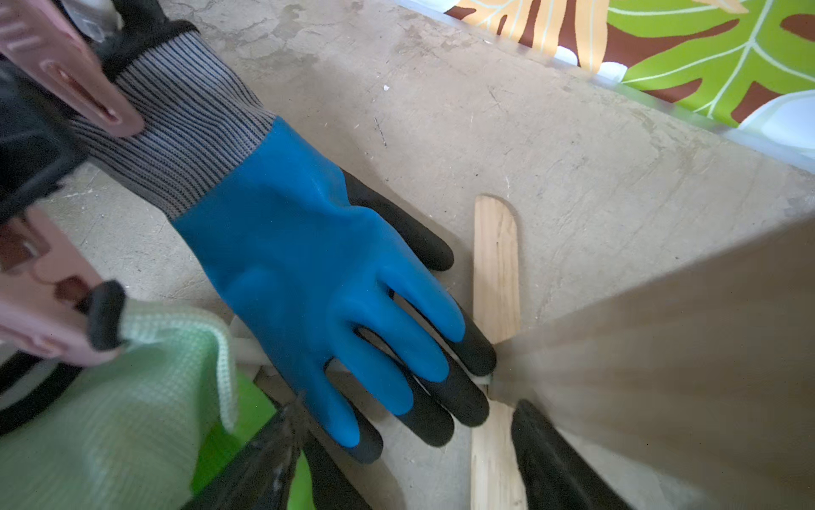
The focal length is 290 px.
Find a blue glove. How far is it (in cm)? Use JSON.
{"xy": [281, 222], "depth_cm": 14.7}
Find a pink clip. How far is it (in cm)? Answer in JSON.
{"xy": [103, 107], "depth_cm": 11.5}
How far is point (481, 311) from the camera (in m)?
0.196
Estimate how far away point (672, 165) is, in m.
0.233
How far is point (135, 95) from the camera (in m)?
0.124
